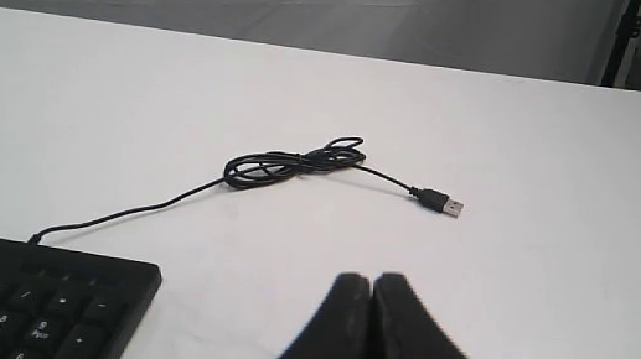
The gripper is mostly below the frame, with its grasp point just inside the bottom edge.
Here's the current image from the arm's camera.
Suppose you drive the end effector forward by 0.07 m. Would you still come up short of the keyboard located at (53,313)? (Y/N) Y.
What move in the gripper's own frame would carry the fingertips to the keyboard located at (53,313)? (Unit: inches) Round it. Left by 6 in / down by 3 in / forward by 6 in.
